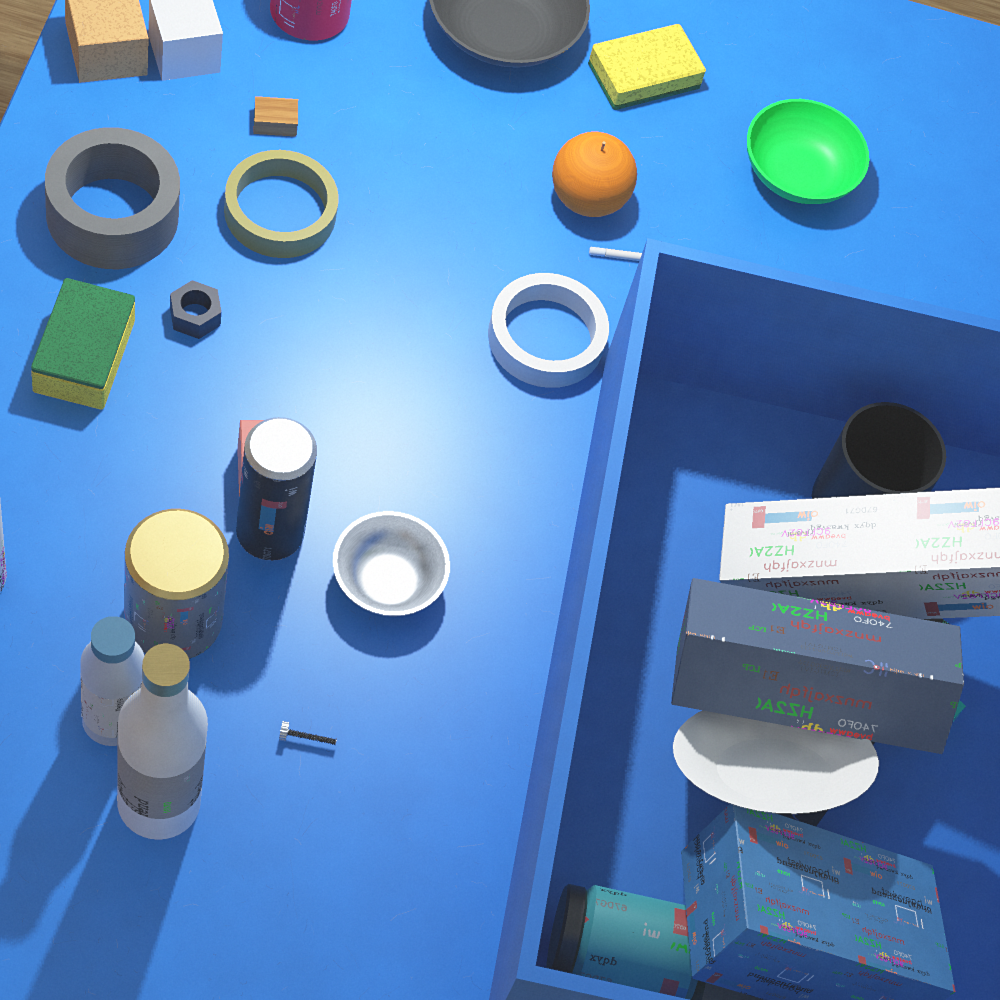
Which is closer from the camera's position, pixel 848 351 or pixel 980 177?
pixel 848 351

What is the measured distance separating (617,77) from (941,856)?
0.744 m

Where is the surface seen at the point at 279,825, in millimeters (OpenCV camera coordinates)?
(-160, 237, 1674)

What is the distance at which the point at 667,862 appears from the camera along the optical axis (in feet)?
5.583

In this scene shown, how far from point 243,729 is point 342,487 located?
223 millimetres

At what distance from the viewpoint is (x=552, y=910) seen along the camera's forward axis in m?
1.670

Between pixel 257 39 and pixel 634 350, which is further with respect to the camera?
pixel 257 39

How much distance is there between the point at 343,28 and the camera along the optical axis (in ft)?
6.700

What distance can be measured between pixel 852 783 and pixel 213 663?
0.484m

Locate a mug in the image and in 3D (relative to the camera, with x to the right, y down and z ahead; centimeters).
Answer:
(883, 454), at (31.4, -3.7, 188.3)

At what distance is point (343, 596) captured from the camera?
5.818 ft

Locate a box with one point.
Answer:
(107, 39)

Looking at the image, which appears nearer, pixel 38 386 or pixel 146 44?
pixel 38 386

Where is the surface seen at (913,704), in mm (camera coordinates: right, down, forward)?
(291, 144, 1621)

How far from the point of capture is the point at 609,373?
184.2 centimetres

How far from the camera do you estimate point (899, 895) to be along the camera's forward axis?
1605 millimetres

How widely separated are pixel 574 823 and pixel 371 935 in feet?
0.573

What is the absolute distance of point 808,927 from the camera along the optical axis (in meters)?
1.538

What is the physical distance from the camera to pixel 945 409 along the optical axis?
1.879 metres
